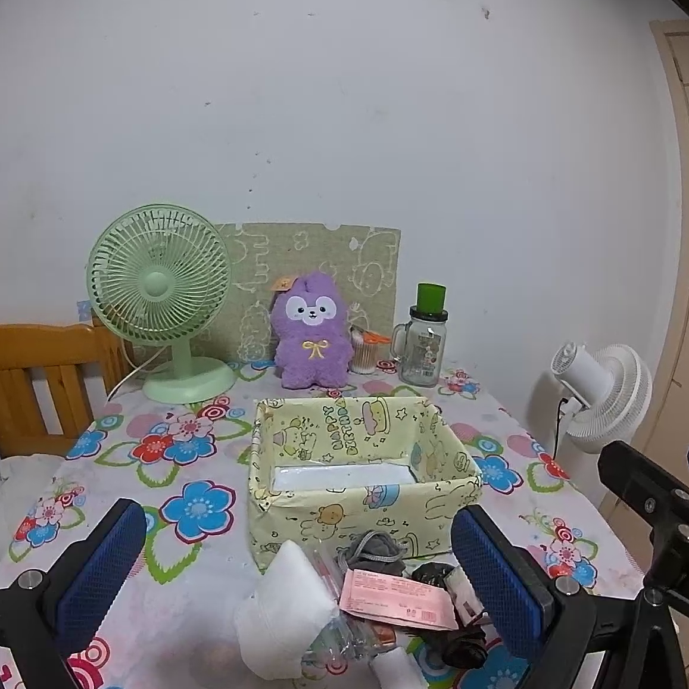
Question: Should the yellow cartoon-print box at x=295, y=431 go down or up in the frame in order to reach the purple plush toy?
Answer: up

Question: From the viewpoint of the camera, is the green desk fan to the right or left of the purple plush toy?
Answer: left

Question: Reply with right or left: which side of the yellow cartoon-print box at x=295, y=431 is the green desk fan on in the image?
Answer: left

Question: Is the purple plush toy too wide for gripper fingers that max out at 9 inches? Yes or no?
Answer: no

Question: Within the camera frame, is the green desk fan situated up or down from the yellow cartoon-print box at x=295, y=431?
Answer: up

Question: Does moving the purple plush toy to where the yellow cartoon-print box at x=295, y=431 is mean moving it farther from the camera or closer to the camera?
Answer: closer

